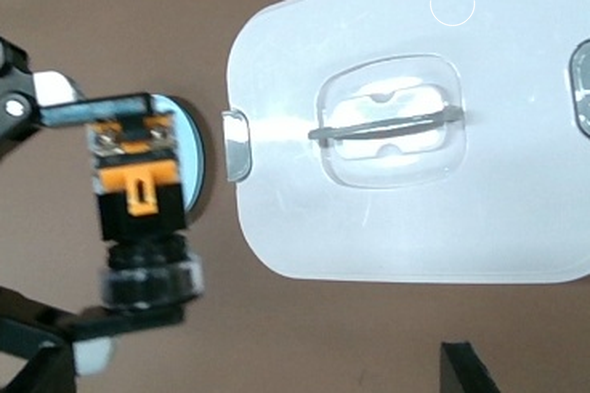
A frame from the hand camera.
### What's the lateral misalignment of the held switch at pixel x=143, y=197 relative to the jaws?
left 4 centimetres

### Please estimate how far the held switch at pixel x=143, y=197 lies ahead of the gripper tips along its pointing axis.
5 centimetres

